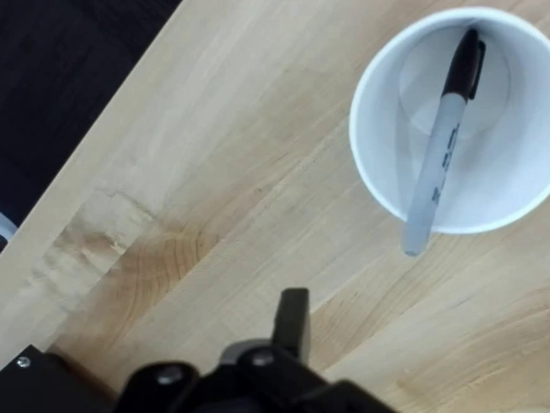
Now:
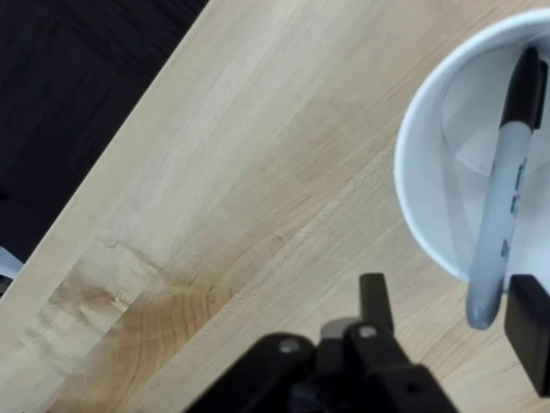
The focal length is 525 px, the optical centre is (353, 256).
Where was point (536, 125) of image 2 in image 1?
[470, 96]
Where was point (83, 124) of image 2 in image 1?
[65, 81]
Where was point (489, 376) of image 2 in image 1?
[440, 312]
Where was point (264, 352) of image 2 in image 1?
on the gripper
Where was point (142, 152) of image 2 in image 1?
[138, 112]
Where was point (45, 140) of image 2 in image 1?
[27, 96]
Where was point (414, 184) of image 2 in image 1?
[366, 142]
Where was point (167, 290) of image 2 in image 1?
[161, 235]
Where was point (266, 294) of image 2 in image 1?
[248, 239]
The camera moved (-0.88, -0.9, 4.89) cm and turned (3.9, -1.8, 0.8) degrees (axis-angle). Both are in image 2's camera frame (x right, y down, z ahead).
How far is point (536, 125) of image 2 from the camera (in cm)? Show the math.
In image 1: (470, 96)
Lens distortion: small
Without the rotation = (470, 96) rotated by (-3.9, 1.8, -0.8) degrees = (483, 132)
Shift in x = 483 - 536 = -53 px
Pixels from centre = 483 - 353 = 130 px
Depth = (focal length * move right - pixels from centre * move ahead) / shift = (525 * (-0.88) - 130 * 4.89) / (-53) = (-462 - 635.7) / (-53) = -1097.7 / (-53) = 20.7 cm
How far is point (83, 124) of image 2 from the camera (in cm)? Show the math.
In image 1: (65, 81)
Lens distortion: small
Without the rotation = (65, 81) rotated by (-3.9, 1.8, -0.8) degrees = (89, 126)
Shift in x = 89 - 83 = 6 px, too small to triangulate
Depth ≈ 123.2 cm
